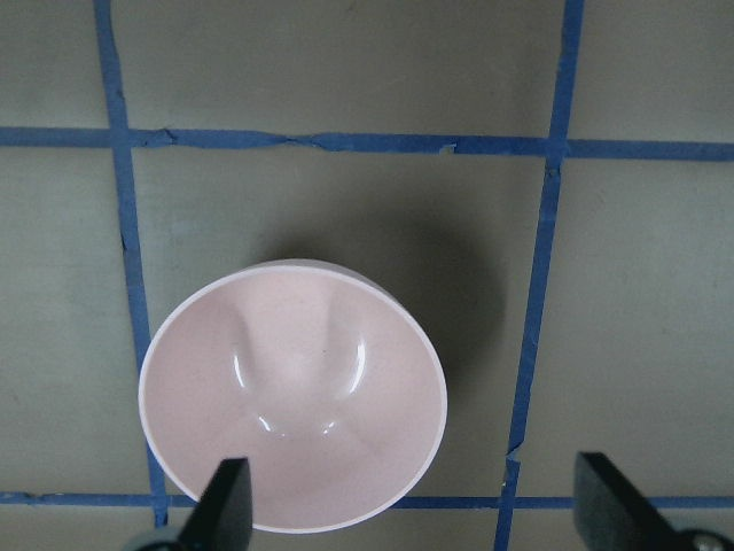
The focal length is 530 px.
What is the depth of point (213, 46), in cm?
26.7
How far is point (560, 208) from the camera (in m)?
0.297
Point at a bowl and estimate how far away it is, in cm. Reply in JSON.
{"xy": [294, 396], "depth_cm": 32.7}
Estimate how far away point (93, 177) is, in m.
0.287
